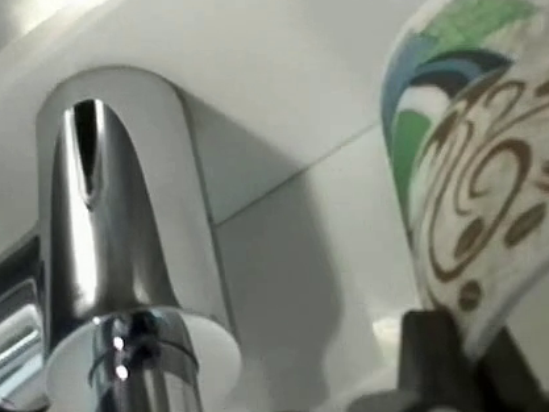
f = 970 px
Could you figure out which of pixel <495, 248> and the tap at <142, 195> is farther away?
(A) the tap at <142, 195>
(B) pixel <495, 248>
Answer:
(A) the tap at <142, 195>
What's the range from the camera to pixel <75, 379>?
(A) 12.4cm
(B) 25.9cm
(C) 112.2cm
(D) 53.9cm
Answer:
(B) 25.9cm
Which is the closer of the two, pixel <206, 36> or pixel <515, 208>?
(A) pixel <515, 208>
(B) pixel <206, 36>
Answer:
(A) pixel <515, 208>
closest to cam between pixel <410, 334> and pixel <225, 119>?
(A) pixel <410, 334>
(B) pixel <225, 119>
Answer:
(A) pixel <410, 334>
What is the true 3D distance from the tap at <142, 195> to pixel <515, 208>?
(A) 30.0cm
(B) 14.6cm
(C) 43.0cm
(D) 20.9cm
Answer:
(B) 14.6cm
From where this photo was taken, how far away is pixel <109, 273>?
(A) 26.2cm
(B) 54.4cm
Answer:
(A) 26.2cm
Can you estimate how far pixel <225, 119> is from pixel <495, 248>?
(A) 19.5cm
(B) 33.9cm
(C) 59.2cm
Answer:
(A) 19.5cm
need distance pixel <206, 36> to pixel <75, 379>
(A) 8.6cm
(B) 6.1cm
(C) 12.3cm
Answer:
(C) 12.3cm
